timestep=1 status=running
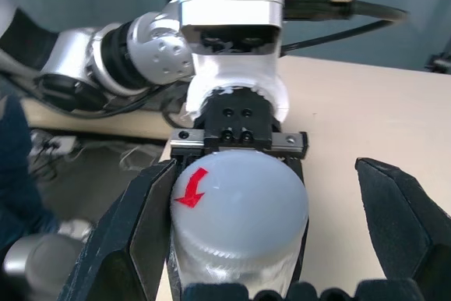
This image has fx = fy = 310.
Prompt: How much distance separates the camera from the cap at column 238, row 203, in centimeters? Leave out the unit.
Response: 11.1

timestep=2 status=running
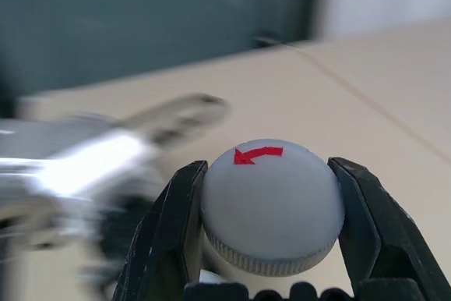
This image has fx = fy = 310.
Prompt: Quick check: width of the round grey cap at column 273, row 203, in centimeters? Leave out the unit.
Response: 4.8

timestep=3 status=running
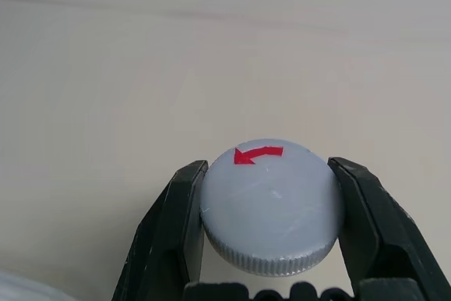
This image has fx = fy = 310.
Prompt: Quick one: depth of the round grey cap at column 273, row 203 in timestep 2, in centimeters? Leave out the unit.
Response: 10.6

